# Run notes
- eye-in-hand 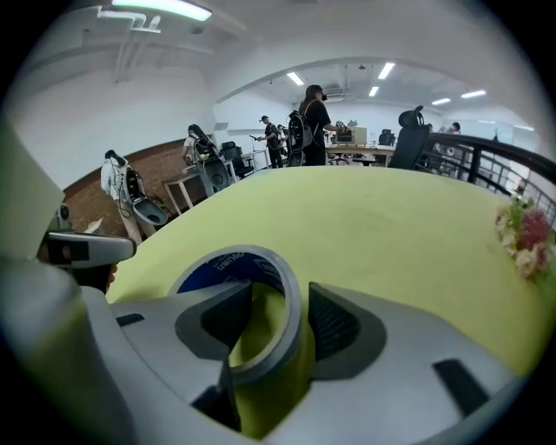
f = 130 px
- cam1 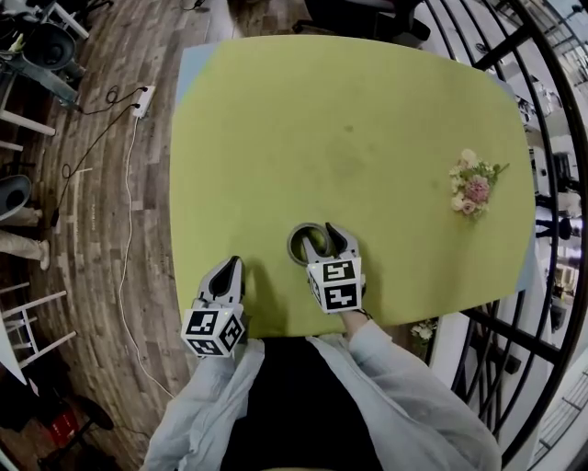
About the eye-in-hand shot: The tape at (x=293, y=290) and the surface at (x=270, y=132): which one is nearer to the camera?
the tape at (x=293, y=290)
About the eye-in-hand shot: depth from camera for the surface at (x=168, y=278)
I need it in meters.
Roughly 0.13 m.
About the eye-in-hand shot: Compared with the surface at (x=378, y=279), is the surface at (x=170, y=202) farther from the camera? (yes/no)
yes
